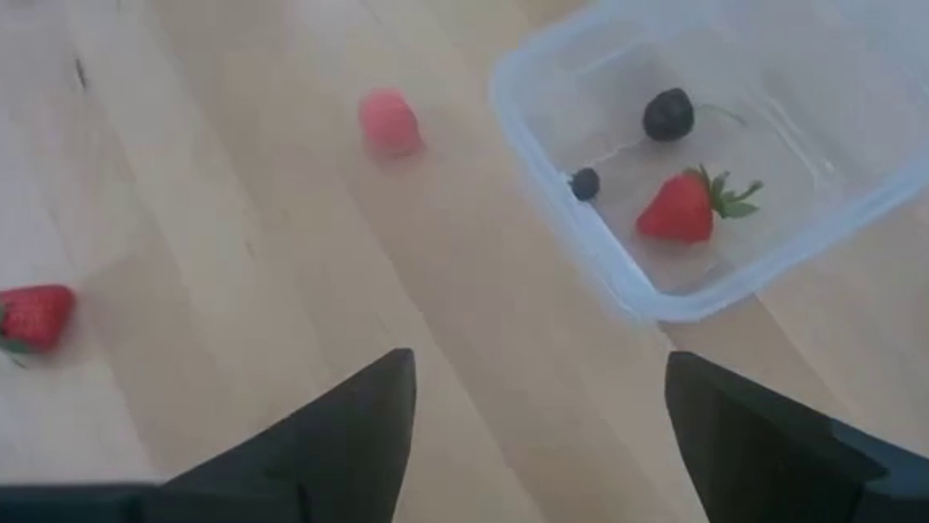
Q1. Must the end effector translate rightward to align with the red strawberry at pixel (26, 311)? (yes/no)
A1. No.

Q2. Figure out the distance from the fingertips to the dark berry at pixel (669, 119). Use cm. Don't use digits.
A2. Twenty centimetres.

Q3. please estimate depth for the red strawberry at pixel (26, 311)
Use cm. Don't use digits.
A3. Twenty-five centimetres.

